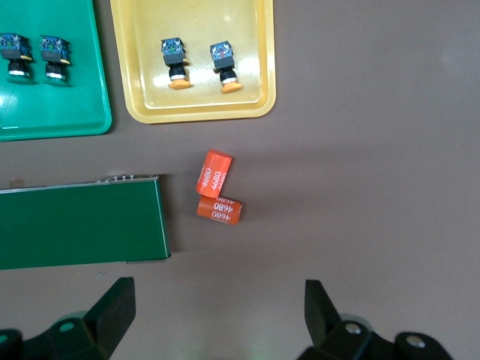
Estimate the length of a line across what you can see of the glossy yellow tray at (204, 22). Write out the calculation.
Actual span ~ 26.4 cm
Edge pixels: (120, 62), (274, 57)
Span in pixels = sqrt((274 - 120)**2 + (62 - 57)**2) = 154 px
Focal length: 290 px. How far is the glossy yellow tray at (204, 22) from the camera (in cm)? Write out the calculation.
Depth = focal length * actual span / span in pixels = 290 * 26.4 / 154 = 49.7 cm
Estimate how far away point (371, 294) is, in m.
0.626
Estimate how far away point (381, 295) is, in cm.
62.7
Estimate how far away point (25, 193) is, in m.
0.505
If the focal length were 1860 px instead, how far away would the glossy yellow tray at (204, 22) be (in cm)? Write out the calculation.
Depth = focal length * actual span / span in pixels = 1860 * 26.4 / 154 = 318.9 cm
